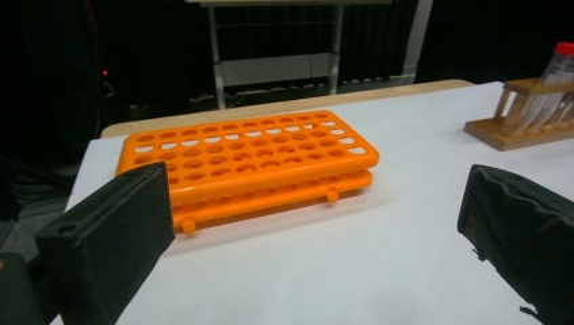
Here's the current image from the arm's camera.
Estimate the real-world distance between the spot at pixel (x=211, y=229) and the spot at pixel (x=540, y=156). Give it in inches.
about 16.7 inches
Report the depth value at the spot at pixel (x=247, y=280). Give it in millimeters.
about 224 millimeters
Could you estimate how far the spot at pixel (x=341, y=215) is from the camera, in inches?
about 11.2 inches
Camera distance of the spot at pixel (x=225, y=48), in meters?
about 1.886 meters
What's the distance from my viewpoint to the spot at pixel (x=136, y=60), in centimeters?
about 171.1 centimeters
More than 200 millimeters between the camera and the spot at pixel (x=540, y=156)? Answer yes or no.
yes
